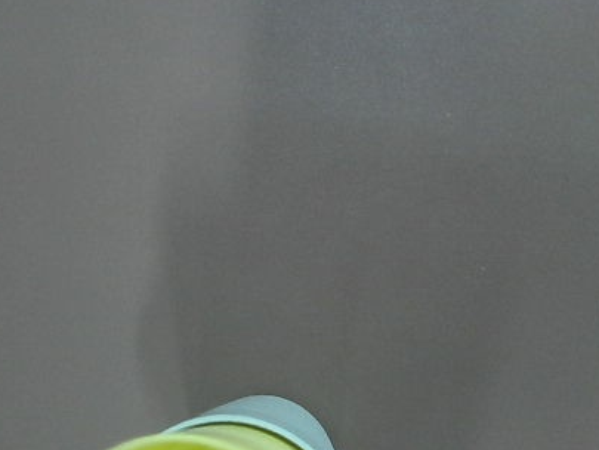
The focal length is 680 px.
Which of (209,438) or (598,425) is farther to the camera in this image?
(598,425)

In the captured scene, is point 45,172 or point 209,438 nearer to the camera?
point 209,438

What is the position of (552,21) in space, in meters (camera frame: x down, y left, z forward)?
(-0.084, -0.105, 0.290)

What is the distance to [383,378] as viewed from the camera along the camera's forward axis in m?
0.285

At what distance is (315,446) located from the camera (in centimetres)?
24.0

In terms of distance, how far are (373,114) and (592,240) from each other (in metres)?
0.103

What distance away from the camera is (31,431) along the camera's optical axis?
291 millimetres

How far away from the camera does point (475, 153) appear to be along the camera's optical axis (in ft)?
0.948

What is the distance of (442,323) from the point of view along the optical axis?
0.286 meters

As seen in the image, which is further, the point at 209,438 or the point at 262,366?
the point at 262,366

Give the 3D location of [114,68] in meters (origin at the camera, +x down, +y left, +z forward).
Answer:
(-0.069, 0.081, 0.298)

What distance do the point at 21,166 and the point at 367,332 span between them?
0.168 metres

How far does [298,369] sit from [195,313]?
0.050m

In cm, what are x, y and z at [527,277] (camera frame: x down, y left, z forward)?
(2.2, -9.3, 28.5)

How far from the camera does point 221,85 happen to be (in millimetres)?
295

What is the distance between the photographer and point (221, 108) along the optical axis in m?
0.295

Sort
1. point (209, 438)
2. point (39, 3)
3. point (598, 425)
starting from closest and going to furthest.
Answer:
point (209, 438), point (598, 425), point (39, 3)

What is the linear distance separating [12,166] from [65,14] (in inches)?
2.83

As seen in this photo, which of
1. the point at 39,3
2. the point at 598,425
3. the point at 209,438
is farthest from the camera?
the point at 39,3

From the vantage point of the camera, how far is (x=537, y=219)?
28.6cm

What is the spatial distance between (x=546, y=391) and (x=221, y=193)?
157mm

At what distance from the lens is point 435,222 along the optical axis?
0.288 metres

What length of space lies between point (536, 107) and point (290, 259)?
12.0 centimetres
